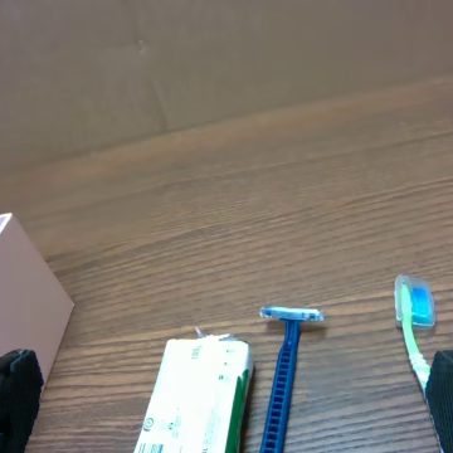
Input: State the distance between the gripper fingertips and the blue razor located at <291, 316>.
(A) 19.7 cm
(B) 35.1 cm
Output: (A)
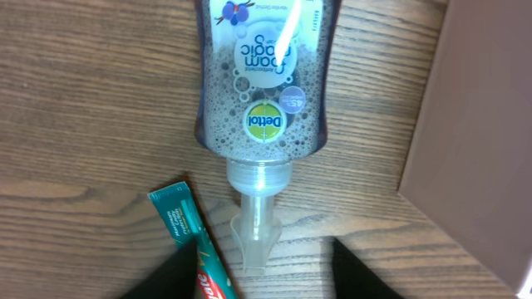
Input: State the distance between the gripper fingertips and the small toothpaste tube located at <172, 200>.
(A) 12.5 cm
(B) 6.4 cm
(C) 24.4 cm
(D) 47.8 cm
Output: (A)
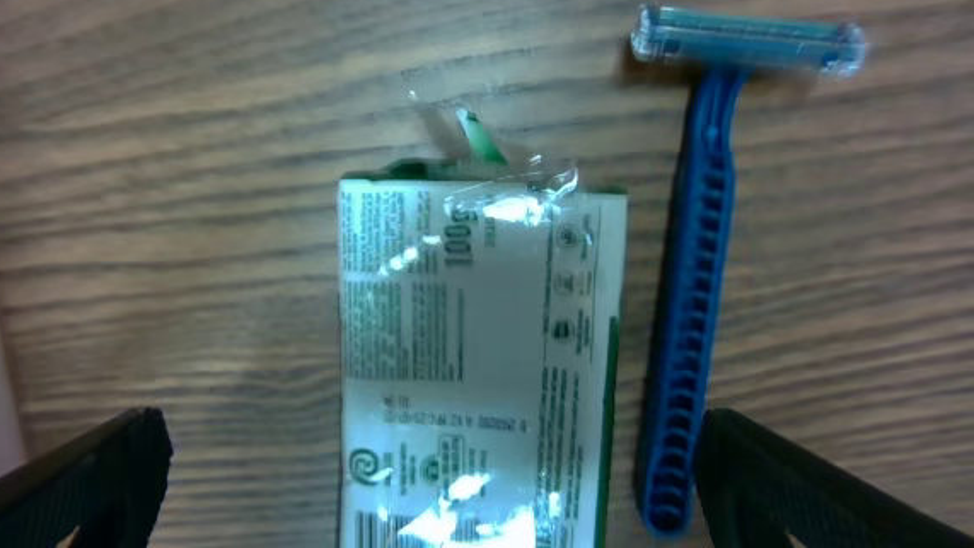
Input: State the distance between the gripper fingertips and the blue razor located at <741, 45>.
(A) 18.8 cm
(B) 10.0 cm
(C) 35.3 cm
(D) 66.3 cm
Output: (B)
